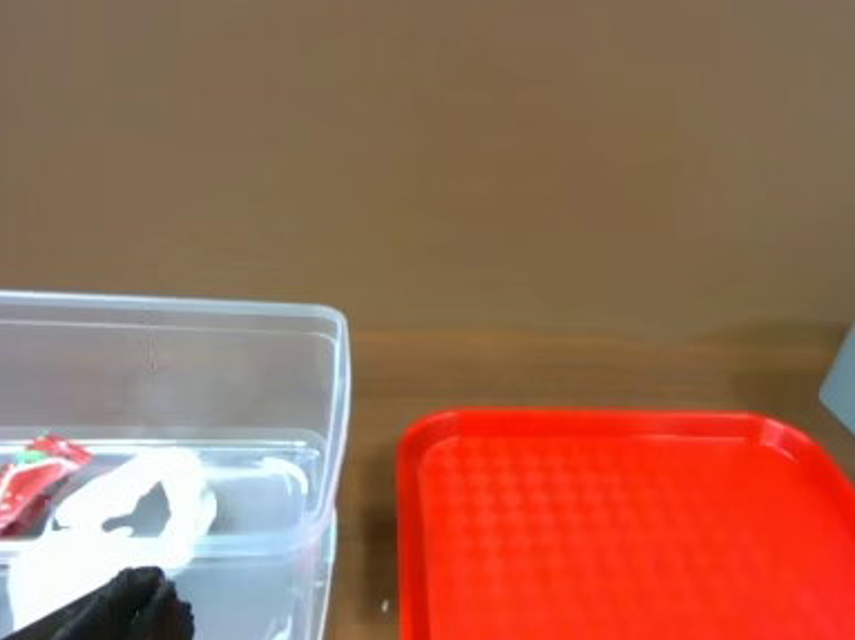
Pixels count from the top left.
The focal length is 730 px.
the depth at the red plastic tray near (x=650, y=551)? 422 millimetres
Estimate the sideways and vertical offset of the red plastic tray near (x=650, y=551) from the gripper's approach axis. right 68 millimetres and down 219 millimetres
